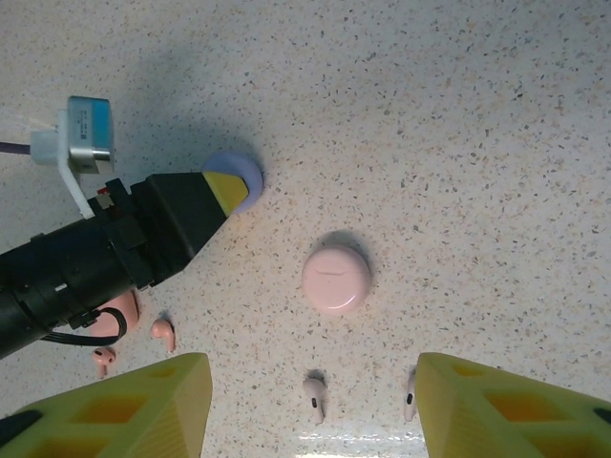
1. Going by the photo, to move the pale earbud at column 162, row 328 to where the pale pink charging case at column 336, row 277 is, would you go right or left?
right
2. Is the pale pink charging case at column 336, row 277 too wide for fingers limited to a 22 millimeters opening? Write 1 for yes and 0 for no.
1
